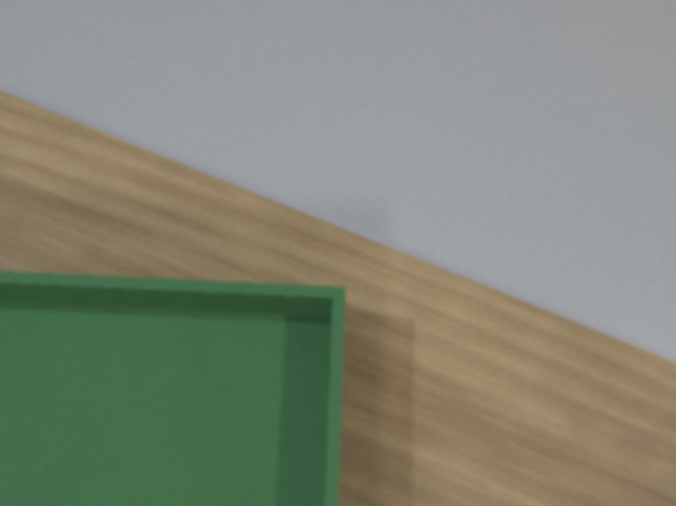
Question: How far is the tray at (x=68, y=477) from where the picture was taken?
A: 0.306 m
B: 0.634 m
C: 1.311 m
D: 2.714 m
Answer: A

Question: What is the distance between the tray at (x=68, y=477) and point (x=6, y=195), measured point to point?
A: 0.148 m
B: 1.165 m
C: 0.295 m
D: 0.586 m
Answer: A

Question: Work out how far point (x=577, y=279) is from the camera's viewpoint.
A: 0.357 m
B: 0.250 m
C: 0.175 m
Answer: A

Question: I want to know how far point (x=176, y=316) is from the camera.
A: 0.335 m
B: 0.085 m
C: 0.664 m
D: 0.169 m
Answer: A

